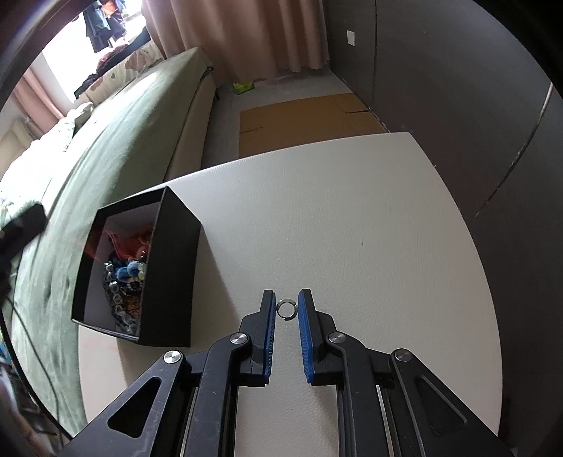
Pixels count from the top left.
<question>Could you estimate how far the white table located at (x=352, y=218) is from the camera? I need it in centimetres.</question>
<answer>16.7 centimeters.</answer>
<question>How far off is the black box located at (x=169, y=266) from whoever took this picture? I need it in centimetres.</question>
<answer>14.7 centimeters.</answer>
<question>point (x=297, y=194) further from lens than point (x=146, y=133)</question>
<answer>No.</answer>
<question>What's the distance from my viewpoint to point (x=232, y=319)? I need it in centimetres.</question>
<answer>15.1 centimeters.</answer>
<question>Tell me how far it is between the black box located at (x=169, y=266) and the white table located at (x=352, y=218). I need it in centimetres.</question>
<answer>14.7 centimeters.</answer>
